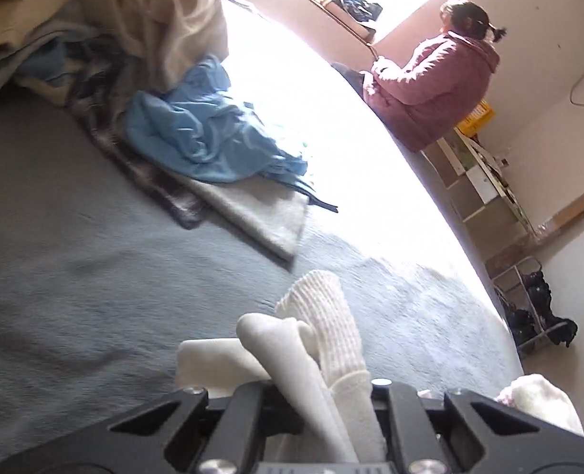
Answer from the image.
(1) Could you estimate how far the spot at (23, 356) is from the camera? Roughly is fine.
Solution: 17 cm.
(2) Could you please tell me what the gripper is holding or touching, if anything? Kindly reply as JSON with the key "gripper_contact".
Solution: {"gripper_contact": "cream knitted fabric"}
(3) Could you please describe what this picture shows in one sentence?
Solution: A gripper is at work over a grey-blue fabric-covered surface with a pile of clothes on it, while a person with tied-back dark hair sits in the background.
(4) how far apart the spot at (45, 346) and the maroon jacket at (435, 80)
Roughly is fine.
Solution: 133 cm.
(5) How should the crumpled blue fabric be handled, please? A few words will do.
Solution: Lift gently, avoiding snags.
(6) Depth check: which is nearer the camera, the grey-blue bedspread at (58, 290) or the pale folded cloth at (259, 219)?
Solution: The grey-blue bedspread.
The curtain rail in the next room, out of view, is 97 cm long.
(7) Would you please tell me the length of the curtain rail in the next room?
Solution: The curtain rail is 97 cm long.
